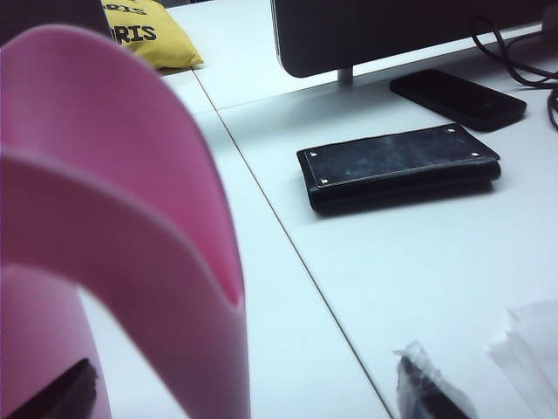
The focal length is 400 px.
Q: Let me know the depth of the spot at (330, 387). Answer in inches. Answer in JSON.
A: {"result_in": 9.4}
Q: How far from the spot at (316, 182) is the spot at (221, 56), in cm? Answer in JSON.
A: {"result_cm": 53.0}
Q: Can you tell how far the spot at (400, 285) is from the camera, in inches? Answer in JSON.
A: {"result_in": 11.5}
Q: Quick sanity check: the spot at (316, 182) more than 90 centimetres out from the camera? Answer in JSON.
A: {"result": false}
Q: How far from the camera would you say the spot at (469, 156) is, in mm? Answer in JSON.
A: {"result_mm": 365}
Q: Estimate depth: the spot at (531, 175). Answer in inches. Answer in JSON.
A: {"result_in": 14.9}
